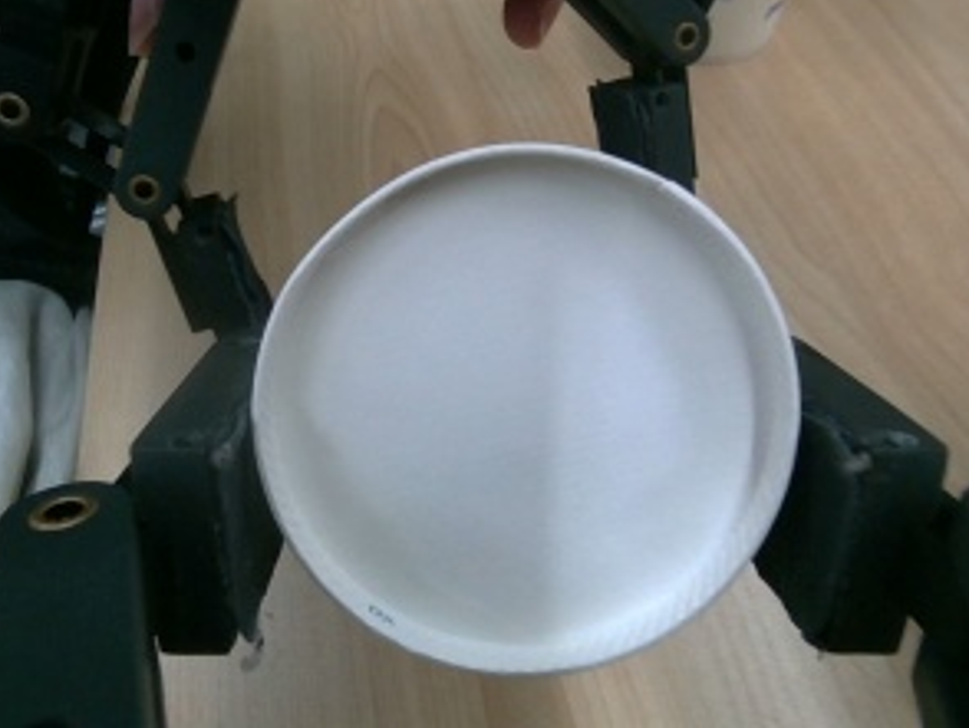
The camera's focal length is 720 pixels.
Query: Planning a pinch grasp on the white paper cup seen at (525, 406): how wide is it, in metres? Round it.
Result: About 0.06 metres, judging by the image.
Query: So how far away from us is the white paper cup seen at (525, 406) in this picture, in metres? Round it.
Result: The depth is 0.08 metres.
